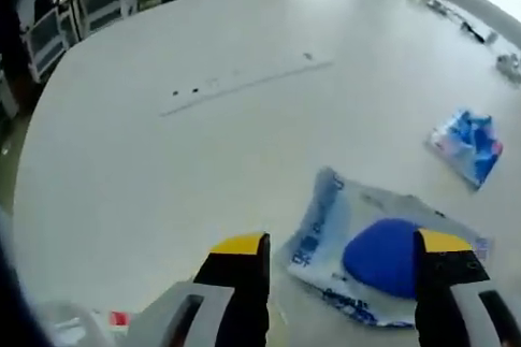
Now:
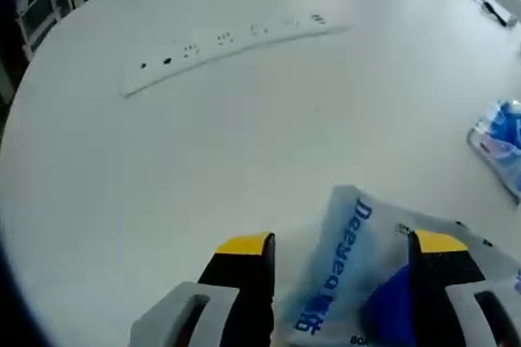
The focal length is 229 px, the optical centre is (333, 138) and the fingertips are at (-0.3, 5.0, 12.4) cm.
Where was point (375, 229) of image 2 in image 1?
[347, 197]
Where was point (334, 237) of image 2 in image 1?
[318, 201]
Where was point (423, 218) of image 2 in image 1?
[383, 191]
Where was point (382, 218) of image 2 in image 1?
[353, 190]
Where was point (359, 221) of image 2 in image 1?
[335, 191]
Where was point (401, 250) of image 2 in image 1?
[367, 213]
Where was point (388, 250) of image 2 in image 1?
[357, 212]
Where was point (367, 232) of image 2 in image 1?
[342, 199]
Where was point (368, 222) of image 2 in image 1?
[342, 193]
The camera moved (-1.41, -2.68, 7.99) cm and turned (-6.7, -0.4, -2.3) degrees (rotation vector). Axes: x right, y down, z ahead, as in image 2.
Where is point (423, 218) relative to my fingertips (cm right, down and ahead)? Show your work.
Match in image 1: (383, 191)
Lens distortion: too large to triangulate
Depth by eye ≈ 14.7 cm
Right of the camera ≈ 6.4 cm
Down from the camera ≈ 5.7 cm
Offset = (right, down, depth) - fingertips = (6.4, 5.7, 14.7) - (-0.3, 5.0, 12.4) = (6.7, 0.7, 2.3) cm
Between the fingers? no
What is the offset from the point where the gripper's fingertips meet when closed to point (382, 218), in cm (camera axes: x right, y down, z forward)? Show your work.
Match in image 1: (353, 190)
Lens distortion: small
With the camera's turn undone = (353, 190) rotated by (6.7, 0.4, 2.3) degrees = (353, 163)
Parallax in y = 163 - 218 = -55 px
Pixels from centre = 163 - 138 = 25 px
Depth = (focal length × move down - pixels from centre × move ahead) / parallax = (229 × (-2.68) - 25 × 7.99) / (-55) = (-613.72 - 199.75) / (-55) = -813.47 / (-55) = 14.8 cm
Right of the camera ≈ 3.4 cm
Down from the camera ≈ 5.5 cm
Offset = (right, down, depth) - fingertips = (3.4, 5.5, 14.8) - (-0.3, 5.0, 12.4) = (3.7, 0.5, 2.4) cm
Between the fingers? no
